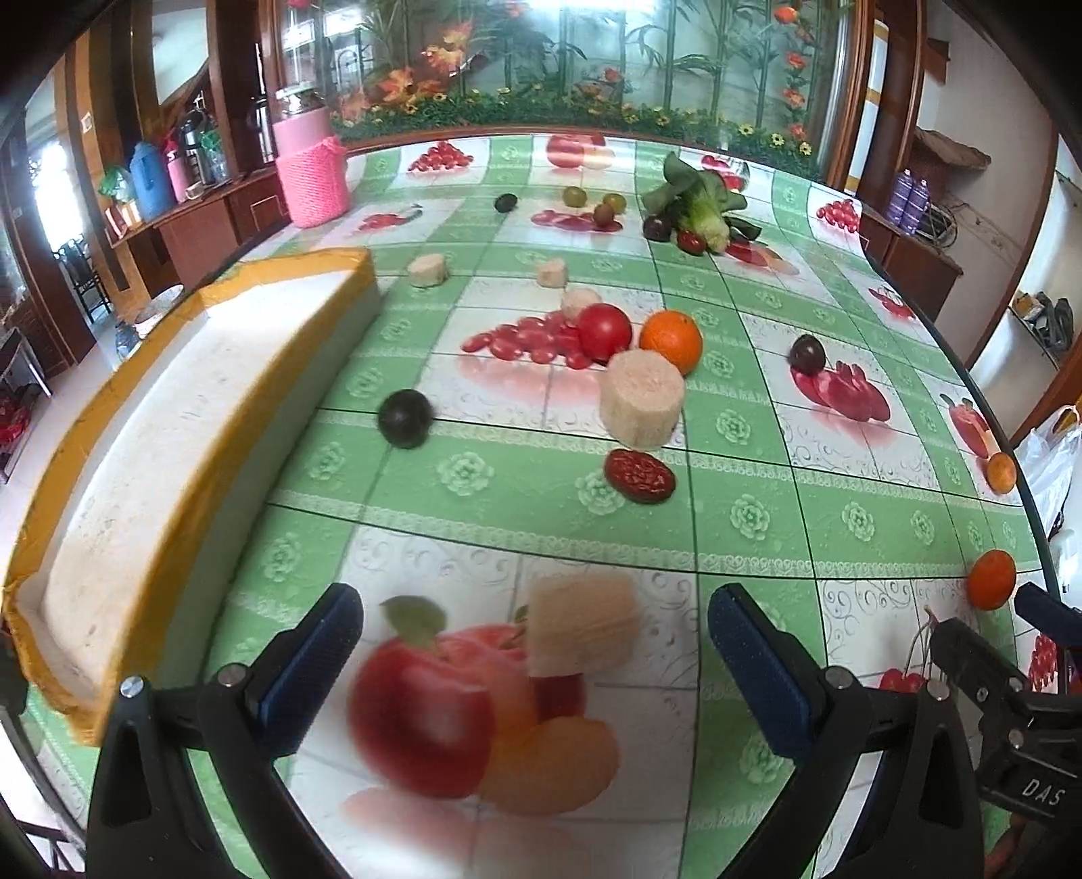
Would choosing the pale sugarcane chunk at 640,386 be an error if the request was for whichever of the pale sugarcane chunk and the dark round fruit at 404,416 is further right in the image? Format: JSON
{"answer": "no"}
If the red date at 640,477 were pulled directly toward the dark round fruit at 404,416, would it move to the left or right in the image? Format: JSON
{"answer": "left"}
